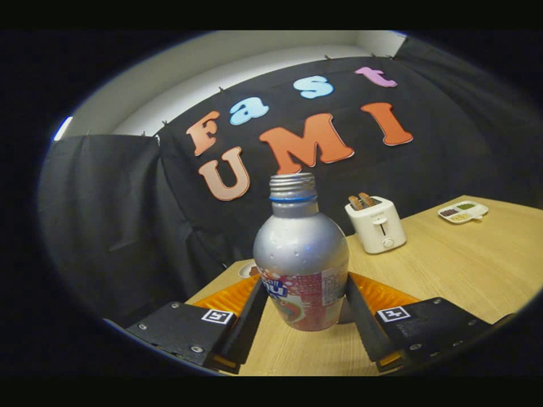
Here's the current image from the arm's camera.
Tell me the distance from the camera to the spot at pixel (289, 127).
90.3 centimeters
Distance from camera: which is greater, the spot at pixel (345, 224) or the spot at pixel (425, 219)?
the spot at pixel (345, 224)
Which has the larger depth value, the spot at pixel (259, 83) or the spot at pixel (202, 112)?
the spot at pixel (202, 112)
